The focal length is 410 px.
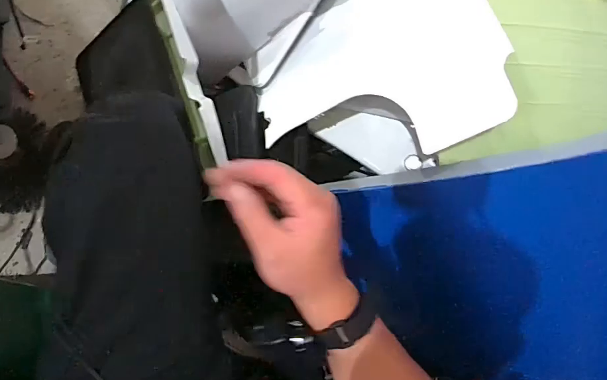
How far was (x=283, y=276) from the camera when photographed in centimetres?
29.3

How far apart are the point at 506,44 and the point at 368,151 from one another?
0.291 m

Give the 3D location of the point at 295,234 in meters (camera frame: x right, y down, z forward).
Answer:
(-0.005, 0.030, 0.284)

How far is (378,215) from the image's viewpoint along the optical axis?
1.865 feet

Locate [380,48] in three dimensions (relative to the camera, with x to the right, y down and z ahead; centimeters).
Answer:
(10.3, -17.4, 49.3)

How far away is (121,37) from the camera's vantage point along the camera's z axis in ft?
1.970

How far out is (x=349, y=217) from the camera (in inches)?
24.56

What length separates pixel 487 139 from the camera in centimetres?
52.3

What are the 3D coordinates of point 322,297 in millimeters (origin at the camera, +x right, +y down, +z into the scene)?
(17, 81, 303)

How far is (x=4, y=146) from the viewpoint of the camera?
0.522m

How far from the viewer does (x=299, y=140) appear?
2.077 feet

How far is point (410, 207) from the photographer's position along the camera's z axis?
1.709 feet

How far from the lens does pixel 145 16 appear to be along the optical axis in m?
0.571
